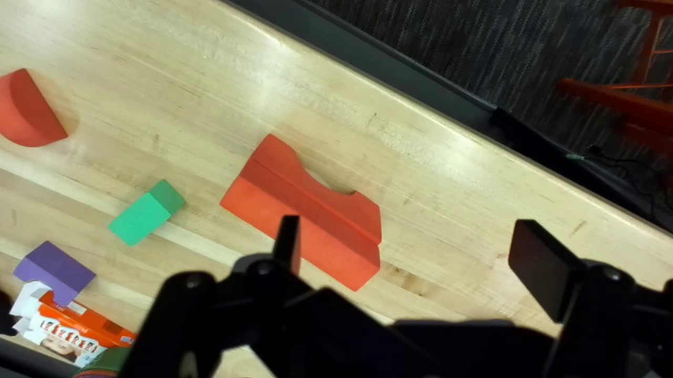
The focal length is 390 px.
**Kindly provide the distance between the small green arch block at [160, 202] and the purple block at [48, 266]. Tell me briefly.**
Roughly 0.194 m in a straight line.

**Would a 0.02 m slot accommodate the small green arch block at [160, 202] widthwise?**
Nope.

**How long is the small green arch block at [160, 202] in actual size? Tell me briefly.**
Somewhere around 0.082 m.

